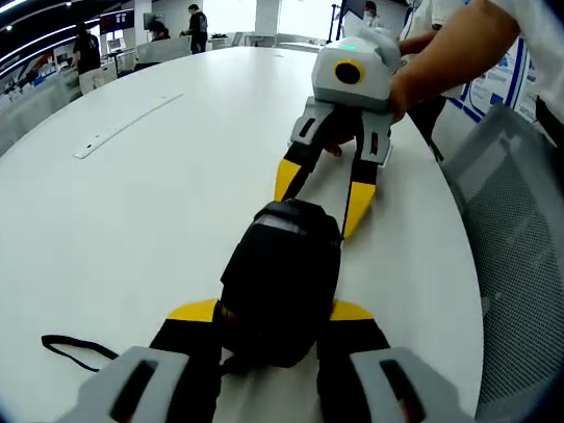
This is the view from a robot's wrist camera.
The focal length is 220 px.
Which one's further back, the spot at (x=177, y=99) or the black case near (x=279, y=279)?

spot at (x=177, y=99)

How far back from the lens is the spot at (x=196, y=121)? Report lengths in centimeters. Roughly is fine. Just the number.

33

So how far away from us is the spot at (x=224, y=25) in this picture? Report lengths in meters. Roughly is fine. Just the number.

3.97

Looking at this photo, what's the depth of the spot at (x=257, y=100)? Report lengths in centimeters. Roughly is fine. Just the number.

42

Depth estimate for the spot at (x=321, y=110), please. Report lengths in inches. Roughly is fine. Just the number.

8

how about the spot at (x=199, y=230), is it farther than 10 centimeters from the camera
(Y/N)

Y.

